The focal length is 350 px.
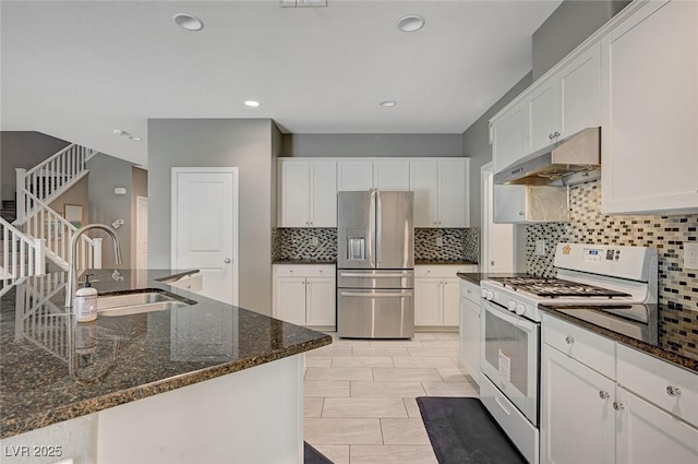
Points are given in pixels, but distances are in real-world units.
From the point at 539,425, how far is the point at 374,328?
99.0 inches

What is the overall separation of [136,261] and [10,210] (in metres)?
2.30

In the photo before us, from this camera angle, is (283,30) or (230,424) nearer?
(230,424)

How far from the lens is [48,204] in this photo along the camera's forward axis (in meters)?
6.69

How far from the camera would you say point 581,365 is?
1.47 meters

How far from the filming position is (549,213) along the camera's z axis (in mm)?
2422

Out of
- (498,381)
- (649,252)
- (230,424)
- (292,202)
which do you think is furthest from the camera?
(292,202)

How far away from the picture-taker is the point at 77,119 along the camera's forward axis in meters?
4.33

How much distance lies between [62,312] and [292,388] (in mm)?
1021

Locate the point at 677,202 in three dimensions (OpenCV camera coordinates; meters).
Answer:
(1.23, -0.11, 1.32)

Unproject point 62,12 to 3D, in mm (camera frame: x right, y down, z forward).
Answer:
(-1813, -1388, 2229)

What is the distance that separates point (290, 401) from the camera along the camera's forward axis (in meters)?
1.08

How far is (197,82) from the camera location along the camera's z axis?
325 cm

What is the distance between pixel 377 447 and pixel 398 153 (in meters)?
3.69

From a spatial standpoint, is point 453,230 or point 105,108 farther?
point 453,230

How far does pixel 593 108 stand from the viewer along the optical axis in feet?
5.74

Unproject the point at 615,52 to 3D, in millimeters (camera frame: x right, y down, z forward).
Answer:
(1219, -818, 1609)

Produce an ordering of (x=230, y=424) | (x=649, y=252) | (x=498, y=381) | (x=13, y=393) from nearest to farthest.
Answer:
(x=13, y=393) < (x=230, y=424) < (x=649, y=252) < (x=498, y=381)

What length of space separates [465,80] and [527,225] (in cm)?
142

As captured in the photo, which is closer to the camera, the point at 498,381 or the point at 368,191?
the point at 498,381

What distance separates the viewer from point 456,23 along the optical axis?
7.63 ft

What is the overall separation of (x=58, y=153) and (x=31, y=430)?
8.14 meters

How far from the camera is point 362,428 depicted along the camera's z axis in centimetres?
233
